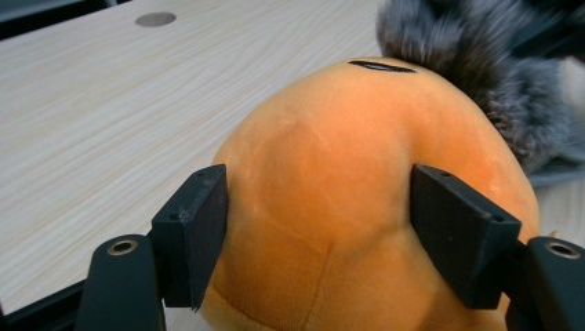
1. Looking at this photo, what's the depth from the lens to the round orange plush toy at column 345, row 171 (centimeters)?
About 8.7 centimeters.
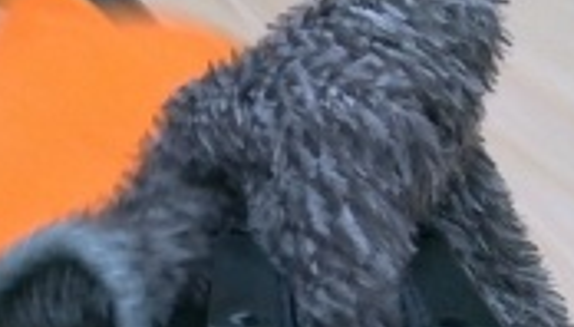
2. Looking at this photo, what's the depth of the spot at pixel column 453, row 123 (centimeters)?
About 8.8 centimeters.
